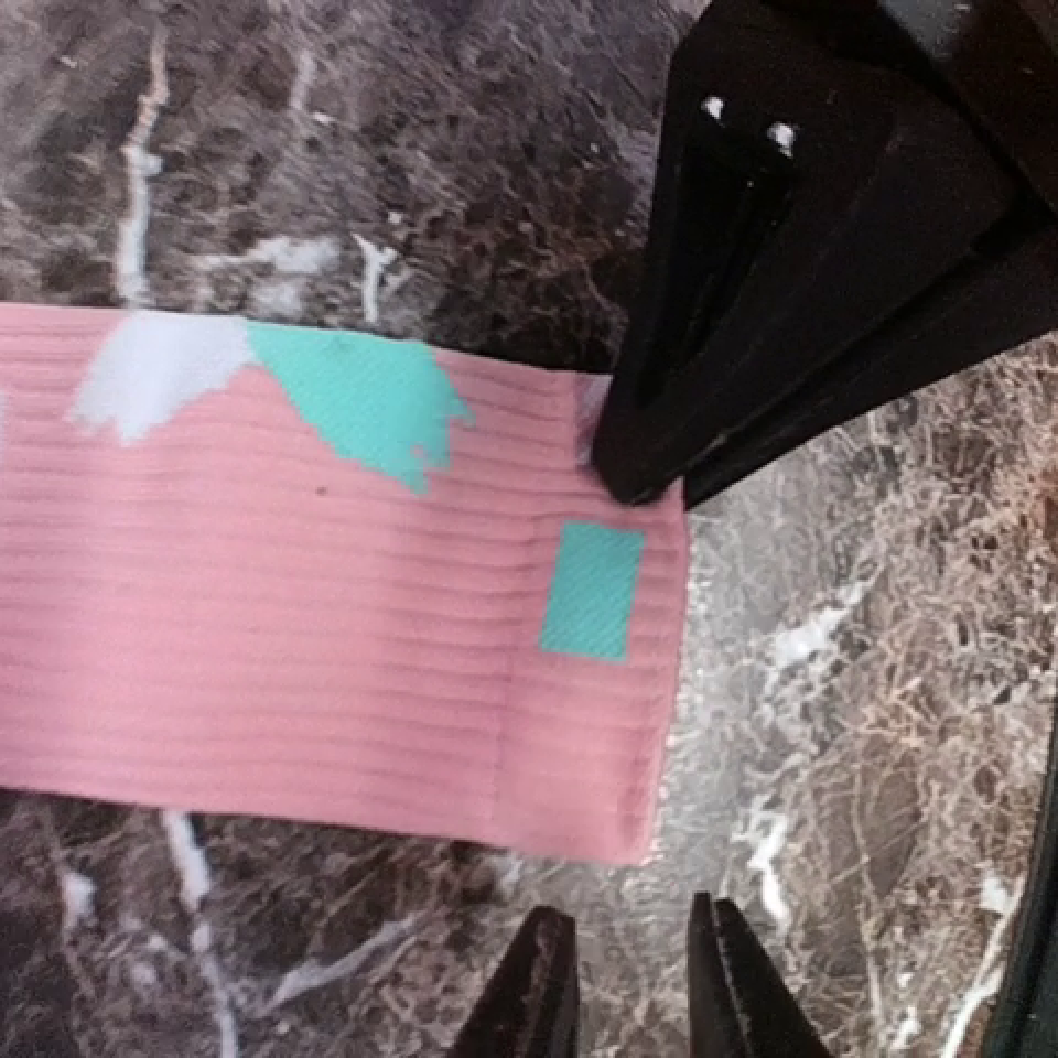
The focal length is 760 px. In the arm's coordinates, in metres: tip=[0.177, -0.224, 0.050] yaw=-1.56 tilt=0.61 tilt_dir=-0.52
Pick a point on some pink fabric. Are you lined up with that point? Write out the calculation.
Pink fabric: pixel (206, 616)
Where the gripper would land if lowered straight down: (567, 856)
Offset right in the picture: about -0.061 m
Offset up in the picture: about 0.043 m
Picture right, in the arm's axes = (cos(yaw), sin(yaw)) = (cos(-1.56), sin(-1.56)) = (0.011, -1.000)
Picture up, in the arm's axes = (-sin(yaw), cos(yaw)) = (1.000, 0.011)
Move = offset right * picture right + offset up * picture up = -0.061 * (0.011, -1.000) + 0.043 * (1.000, 0.011) = (0.042, 0.061) m
New position = tip + move = (0.177, -0.224) + (0.042, 0.061) = (0.219, -0.163) m
Distance to move = sqrt(0.042^2 + 0.061^2) = 0.074 m
Lined up (within 0.02 m)? 0.074 >= 0.02, so no
